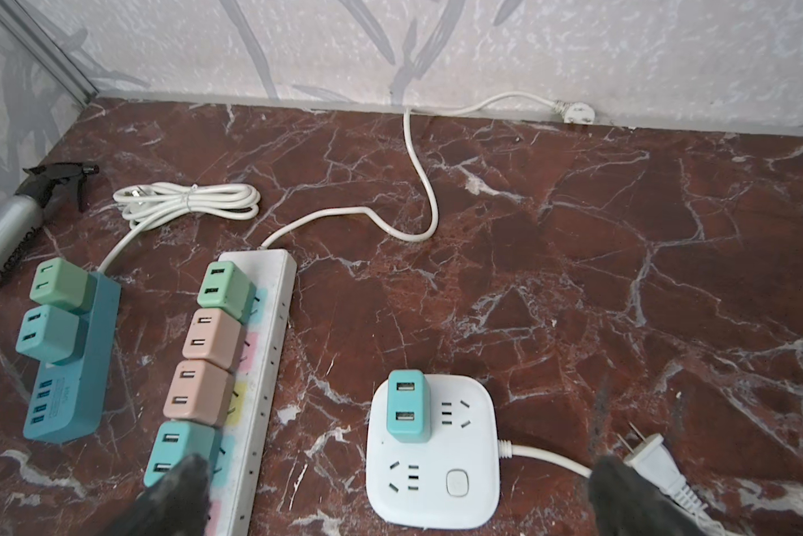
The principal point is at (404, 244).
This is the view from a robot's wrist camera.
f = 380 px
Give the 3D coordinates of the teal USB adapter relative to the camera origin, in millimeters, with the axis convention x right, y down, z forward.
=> 10, 97, 262
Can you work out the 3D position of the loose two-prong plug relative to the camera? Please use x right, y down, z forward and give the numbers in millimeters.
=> 184, 136, 275
